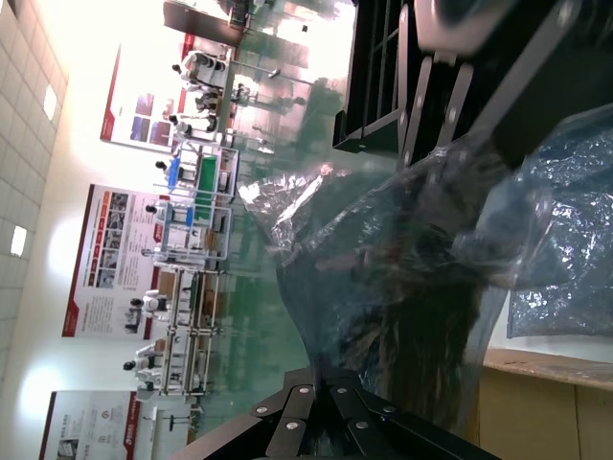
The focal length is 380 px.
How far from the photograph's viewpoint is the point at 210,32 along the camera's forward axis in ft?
21.432

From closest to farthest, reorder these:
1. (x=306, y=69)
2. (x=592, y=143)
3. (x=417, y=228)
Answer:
1. (x=417, y=228)
2. (x=592, y=143)
3. (x=306, y=69)

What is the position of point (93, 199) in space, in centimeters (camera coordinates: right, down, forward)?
(-346.2, -46.8, 613.7)

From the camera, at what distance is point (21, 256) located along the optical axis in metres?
5.643

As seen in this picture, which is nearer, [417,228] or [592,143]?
[417,228]

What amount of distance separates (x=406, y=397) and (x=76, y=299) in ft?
22.886

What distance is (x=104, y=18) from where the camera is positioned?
6334 mm

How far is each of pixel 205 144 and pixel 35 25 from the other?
2794 millimetres

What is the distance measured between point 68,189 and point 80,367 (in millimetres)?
2903

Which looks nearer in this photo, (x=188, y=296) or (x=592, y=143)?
(x=592, y=143)

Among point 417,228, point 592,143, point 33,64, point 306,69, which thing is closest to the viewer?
point 417,228

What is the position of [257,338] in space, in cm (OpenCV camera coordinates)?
(-49.9, 117.7, 400.6)

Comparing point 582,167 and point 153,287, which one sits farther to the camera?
point 153,287

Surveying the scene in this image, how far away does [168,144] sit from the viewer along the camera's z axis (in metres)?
6.510

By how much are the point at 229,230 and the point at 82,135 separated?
304.0 centimetres

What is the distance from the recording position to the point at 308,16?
12.807ft

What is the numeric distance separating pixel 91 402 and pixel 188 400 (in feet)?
5.013

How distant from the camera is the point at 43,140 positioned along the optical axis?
5.837 metres

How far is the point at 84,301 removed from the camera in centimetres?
600.7

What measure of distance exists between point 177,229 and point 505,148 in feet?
20.444

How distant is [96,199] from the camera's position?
6141 mm

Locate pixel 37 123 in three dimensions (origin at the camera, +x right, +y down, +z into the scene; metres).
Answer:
(-4.014, -1.585, 5.606)

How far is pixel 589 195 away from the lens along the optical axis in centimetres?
37.5
